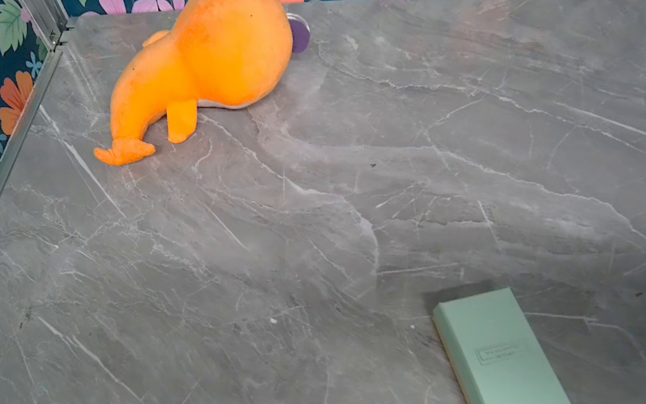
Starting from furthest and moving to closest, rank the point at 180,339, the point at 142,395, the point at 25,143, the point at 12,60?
the point at 12,60 > the point at 25,143 > the point at 180,339 > the point at 142,395

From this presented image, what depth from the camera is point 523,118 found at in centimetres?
42.9

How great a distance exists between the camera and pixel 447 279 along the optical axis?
33.1 cm

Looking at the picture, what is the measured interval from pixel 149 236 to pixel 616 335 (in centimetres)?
37.7

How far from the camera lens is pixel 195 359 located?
280 millimetres

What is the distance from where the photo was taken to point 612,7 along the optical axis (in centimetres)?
52.3

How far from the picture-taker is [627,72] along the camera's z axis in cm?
46.5

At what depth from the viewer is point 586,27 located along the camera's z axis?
0.505 meters

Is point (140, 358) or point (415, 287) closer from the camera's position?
point (140, 358)

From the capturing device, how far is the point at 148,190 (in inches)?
14.46

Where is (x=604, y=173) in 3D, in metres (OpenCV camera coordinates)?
(0.239, -0.018, 0.395)

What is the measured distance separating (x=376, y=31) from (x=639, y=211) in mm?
304

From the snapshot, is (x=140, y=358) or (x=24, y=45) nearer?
(x=140, y=358)

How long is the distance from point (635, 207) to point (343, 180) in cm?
23.8

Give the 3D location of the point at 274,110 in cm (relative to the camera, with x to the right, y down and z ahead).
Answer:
(-5.5, -8.9, 42.9)

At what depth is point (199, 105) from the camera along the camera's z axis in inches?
16.62

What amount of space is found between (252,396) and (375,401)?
0.090 metres

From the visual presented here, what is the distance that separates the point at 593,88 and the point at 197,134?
0.395 meters

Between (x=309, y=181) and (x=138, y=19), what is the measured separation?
1.153ft

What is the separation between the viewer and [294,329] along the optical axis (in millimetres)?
300

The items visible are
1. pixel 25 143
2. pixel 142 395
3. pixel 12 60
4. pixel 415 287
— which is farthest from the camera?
pixel 12 60

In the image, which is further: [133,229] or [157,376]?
[133,229]

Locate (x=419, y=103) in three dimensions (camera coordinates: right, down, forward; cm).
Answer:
(9.3, -9.0, 43.8)
